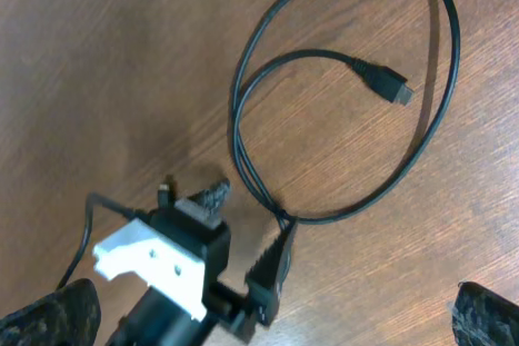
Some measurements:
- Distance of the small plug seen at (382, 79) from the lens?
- It's 28.1 cm away.
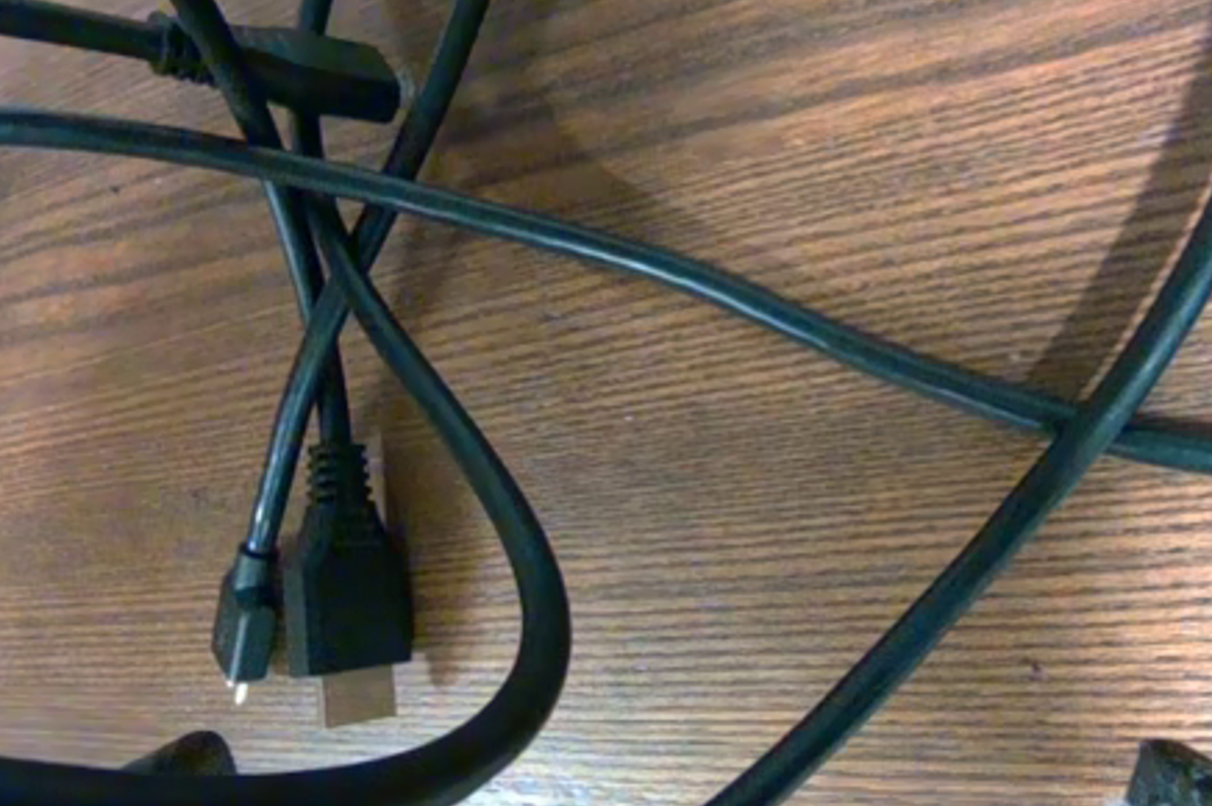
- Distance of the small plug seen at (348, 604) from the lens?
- It's 16.5 cm away.
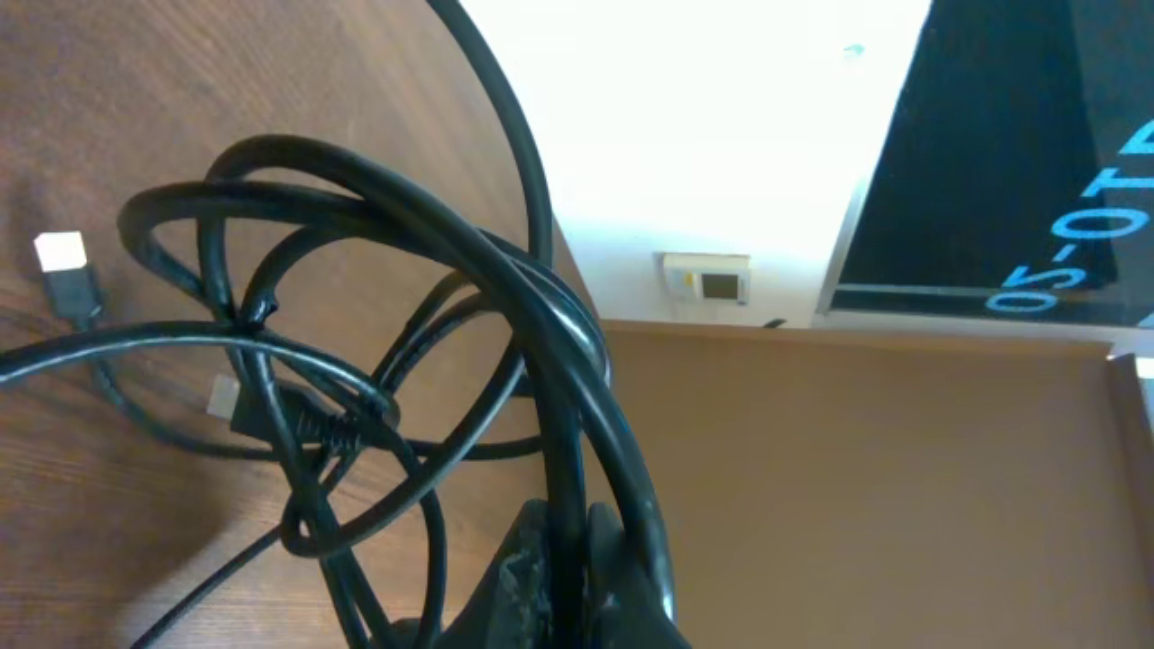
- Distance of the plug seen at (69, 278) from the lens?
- It's 23.2 cm away.
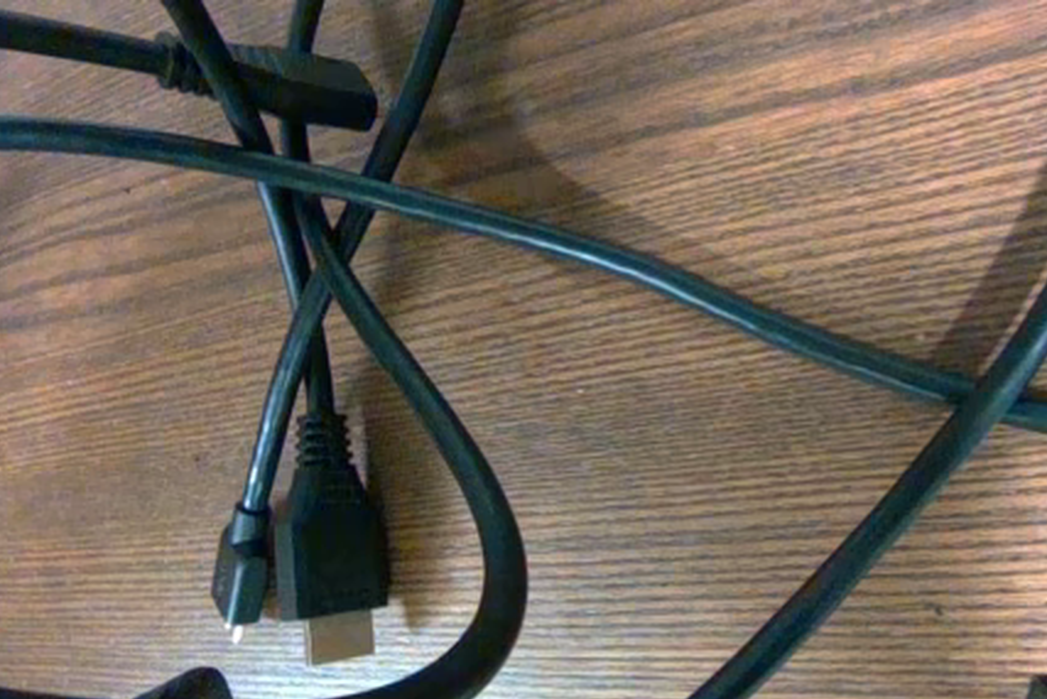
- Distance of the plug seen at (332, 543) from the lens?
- It's 16.5 cm away.
